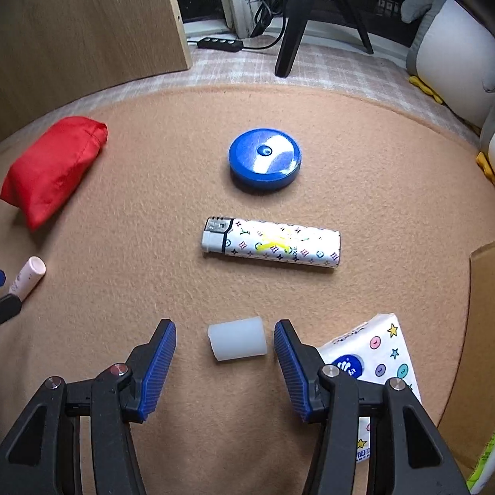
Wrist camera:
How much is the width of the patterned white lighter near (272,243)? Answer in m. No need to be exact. 0.02
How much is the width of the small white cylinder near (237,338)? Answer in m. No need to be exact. 0.03
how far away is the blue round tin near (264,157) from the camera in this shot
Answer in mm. 143
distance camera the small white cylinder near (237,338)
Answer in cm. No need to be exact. 12
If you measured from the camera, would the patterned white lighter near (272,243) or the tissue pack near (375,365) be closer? tissue pack
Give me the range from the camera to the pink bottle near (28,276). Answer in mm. 156
